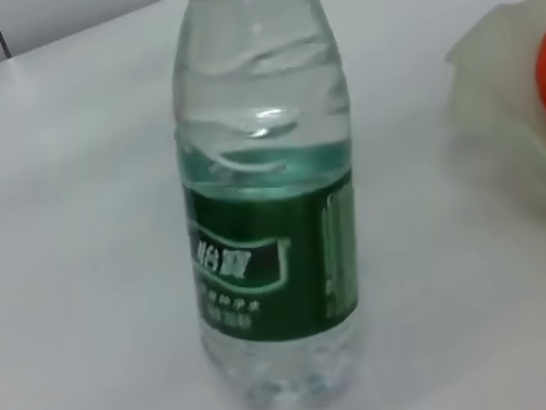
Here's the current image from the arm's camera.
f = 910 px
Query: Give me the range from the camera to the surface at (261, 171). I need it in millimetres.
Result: 291mm.
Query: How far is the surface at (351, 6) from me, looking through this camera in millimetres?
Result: 740mm.
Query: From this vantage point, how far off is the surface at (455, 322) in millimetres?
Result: 382mm.
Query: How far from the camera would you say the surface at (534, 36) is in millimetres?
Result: 493mm.
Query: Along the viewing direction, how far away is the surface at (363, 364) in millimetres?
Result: 373mm.
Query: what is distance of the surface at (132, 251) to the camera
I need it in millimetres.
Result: 494mm.
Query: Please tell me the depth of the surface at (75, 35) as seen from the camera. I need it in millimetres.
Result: 859mm.
